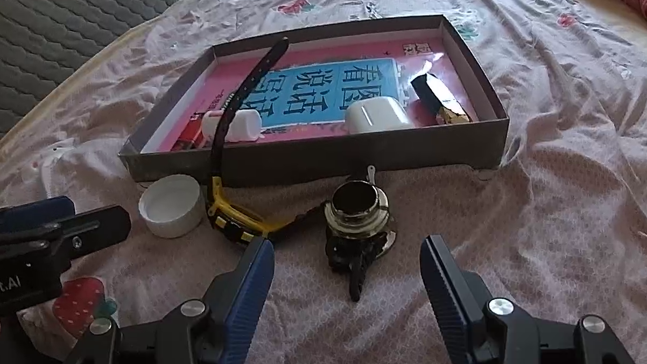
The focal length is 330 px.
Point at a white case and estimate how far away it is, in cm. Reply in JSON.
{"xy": [377, 114], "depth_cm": 23.1}
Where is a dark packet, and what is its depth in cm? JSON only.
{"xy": [442, 98], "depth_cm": 23.5}
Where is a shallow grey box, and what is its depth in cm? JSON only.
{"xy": [331, 165], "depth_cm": 21.9}
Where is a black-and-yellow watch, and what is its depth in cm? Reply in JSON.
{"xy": [234, 220], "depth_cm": 18.6}
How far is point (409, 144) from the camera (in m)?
0.205
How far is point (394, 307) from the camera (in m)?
0.152
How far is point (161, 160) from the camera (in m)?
0.227
